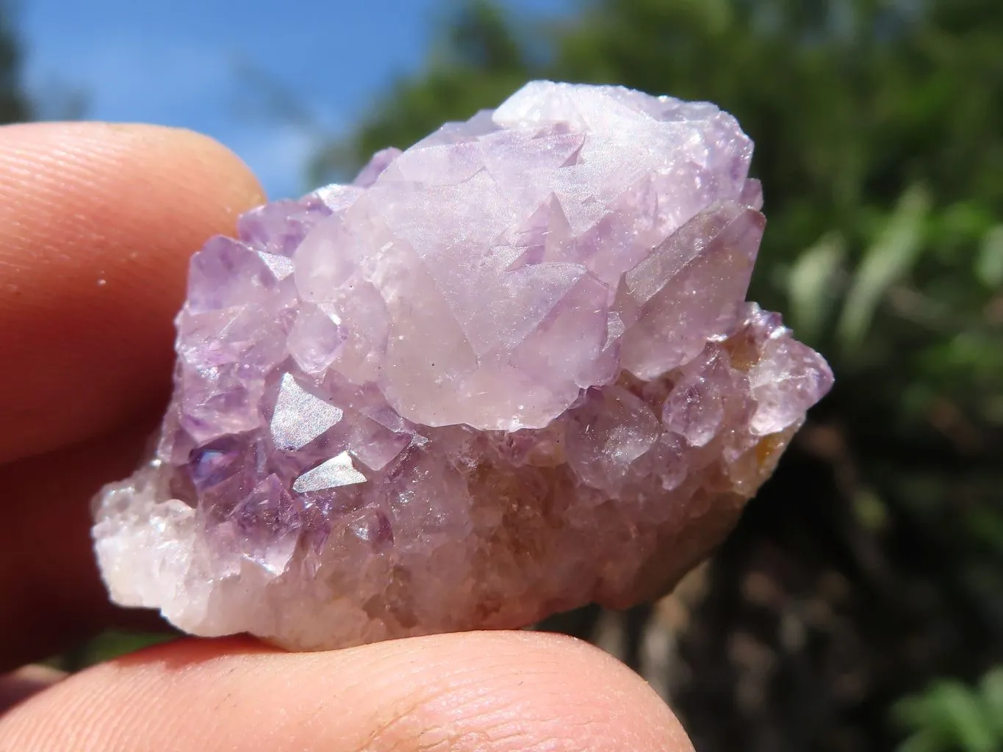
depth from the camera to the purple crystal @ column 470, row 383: 0.060 metres
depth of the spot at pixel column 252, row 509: 0.062 metres
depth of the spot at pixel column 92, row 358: 0.072 metres
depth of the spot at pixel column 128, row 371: 0.074 metres
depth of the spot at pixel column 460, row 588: 0.063 metres
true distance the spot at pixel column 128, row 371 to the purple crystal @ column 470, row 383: 0.025 metres
